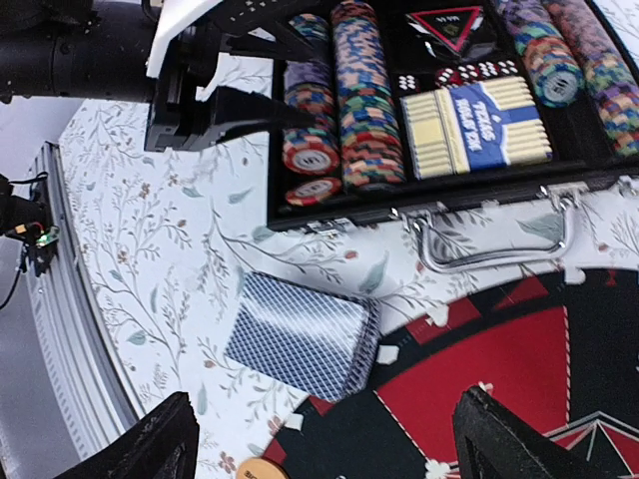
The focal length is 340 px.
**In the wrist view, how should the gripper be shifted to sit in line with the black case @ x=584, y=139?**
The offset is 18.1 cm right and 7.2 cm up.

**remaining gripper advance to the black case?**
12.8 cm ahead.

